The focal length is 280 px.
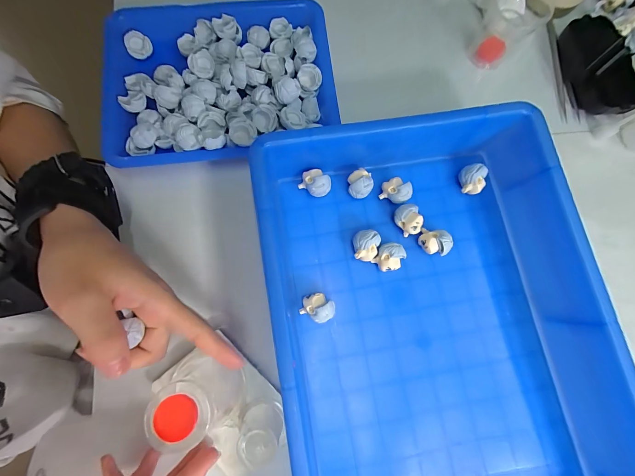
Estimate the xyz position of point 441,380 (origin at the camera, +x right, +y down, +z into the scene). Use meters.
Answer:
(0.108, 0.124, 0.243)

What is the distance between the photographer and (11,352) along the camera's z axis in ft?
0.710

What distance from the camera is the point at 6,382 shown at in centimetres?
20.6

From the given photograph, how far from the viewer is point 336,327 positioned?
0.815ft

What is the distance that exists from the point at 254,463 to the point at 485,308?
0.228 m

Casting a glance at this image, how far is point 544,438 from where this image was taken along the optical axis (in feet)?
0.766

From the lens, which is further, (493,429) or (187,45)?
(187,45)

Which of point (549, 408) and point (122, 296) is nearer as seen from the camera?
point (122, 296)

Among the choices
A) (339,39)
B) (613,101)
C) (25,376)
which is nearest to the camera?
(25,376)

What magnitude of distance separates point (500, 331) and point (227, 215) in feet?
0.905

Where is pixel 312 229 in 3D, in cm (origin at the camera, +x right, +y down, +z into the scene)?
(-0.5, -0.8, 26.7)

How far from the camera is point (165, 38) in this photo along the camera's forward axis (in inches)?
11.17

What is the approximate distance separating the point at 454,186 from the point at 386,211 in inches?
2.99

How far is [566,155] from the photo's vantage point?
0.290 metres

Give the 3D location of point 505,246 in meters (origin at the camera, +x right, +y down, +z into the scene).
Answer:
(0.180, 0.009, 0.268)

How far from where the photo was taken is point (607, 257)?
274 mm

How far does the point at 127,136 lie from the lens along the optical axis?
259 millimetres

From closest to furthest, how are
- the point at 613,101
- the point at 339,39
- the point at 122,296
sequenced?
the point at 122,296, the point at 613,101, the point at 339,39

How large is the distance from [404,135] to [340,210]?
0.086 metres

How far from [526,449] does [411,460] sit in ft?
0.318

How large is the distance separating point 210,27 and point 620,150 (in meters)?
0.450

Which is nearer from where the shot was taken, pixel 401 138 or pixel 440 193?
pixel 401 138

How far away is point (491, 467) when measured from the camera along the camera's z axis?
0.227m
